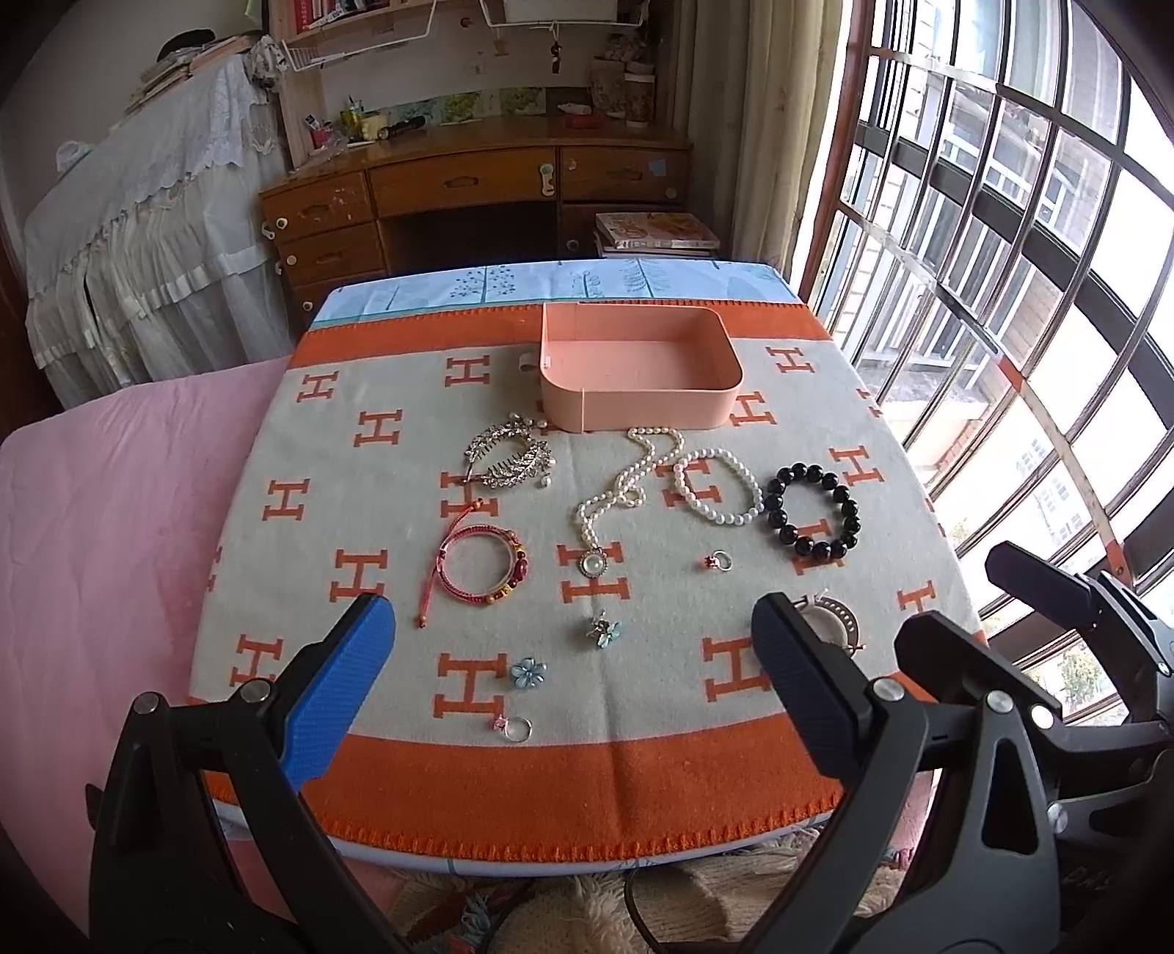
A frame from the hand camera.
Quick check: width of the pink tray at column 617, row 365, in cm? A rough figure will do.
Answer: It measures about 19 cm.
